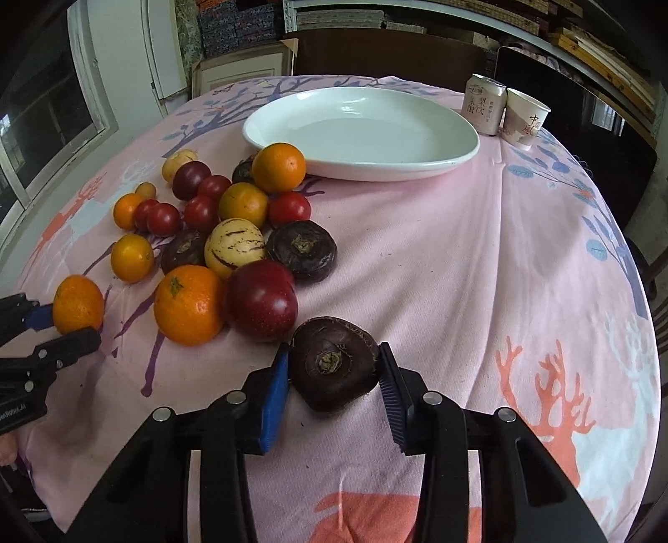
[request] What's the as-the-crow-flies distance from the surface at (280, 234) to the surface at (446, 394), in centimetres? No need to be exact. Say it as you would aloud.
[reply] thirteen centimetres
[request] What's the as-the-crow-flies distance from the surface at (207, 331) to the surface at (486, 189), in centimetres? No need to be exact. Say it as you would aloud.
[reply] twenty-six centimetres
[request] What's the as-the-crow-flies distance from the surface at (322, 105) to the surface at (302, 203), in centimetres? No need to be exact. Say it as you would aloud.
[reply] twenty-four centimetres
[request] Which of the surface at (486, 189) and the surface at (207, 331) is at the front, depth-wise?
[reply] the surface at (207, 331)
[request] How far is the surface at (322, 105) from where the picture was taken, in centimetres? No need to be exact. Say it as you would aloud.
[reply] thirty centimetres
